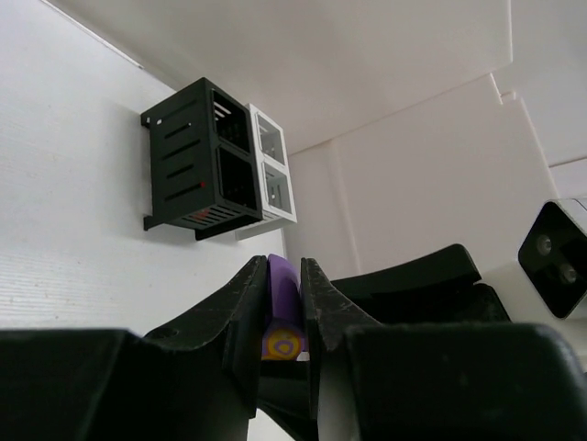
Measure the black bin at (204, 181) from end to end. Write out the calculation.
Physical size ≈ 23.6 cm
Edge pixels: (199, 80), (203, 238)
Apparent size = √((203 − 199)² + (238 − 80)²) = 158 px
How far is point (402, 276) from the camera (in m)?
0.182
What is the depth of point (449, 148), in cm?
75.4
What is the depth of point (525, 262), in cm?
16.7
